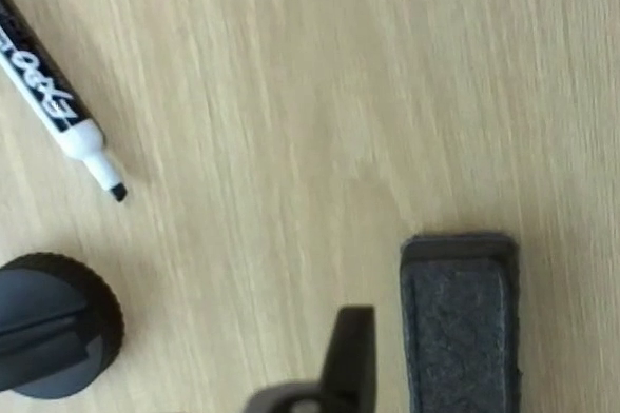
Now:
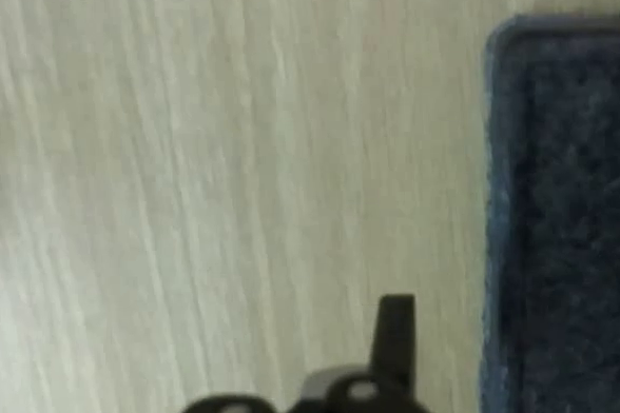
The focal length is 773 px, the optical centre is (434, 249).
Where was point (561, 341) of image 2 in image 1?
[437, 391]
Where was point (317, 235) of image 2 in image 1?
[325, 336]
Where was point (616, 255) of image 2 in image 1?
[458, 352]
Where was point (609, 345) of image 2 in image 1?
[460, 392]
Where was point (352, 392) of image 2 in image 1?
on the gripper
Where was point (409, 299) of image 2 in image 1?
on the gripper
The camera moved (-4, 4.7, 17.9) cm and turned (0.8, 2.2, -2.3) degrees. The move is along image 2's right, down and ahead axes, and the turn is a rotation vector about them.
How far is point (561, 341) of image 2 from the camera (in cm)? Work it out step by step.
Same point in image 1: (437, 391)
Lens distortion: small
With the camera's turn undone = (437, 391) rotated by (-0.8, -2.2, 2.3) degrees = (401, 402)
Disparity in x = 401 − 561 = -160 px
Pixels from centre = 401 − 434 = -33 px
Depth = (focal length × move right − pixels from centre × move ahead) / disparity = (773 × (-4) − (-33) × 17.9) / (-160) = (-3092 − (-590.7)) / (-160) = -2501.3 / (-160) = 15.6 cm
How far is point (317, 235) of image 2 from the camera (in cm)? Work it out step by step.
Same point in image 1: (325, 336)
Lens distortion: small
With the camera's turn undone = (325, 336) rotated by (-0.8, -2.2, 2.3) degrees = (291, 342)
Disparity in y = 342 − 235 = 107 px
Pixels from centre = 342 − 249 = 93 px
Depth = (focal length × move down − pixels from centre × move ahead) / disparity = (773 × 4.7 − 93 × 17.9) / 107 = (3633.1 − 1664.7) / 107 = 1968.4 / 107 = 18.4 cm
